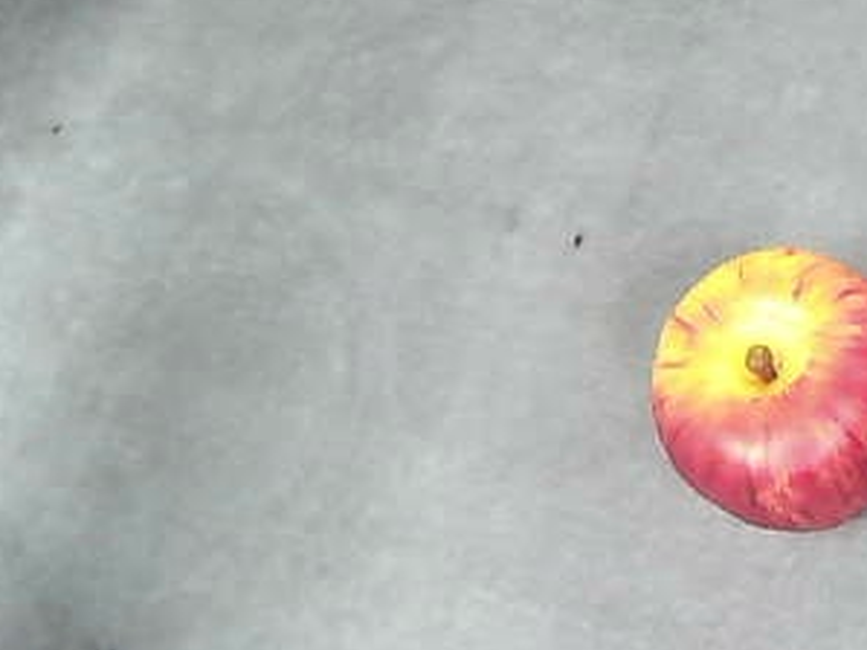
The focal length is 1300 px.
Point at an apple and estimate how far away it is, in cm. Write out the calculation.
Location: (787, 361)
Edges: (787, 248), (787, 526)
Size in pixels = 526 − 248 = 278 px
Physical size ≈ 7.2 cm
Depth = focal length × physical size / size in pixels = 1300 × 7.2 / 278 = 33.7 cm
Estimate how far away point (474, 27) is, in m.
0.465
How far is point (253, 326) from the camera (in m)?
0.439
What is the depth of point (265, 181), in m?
0.461
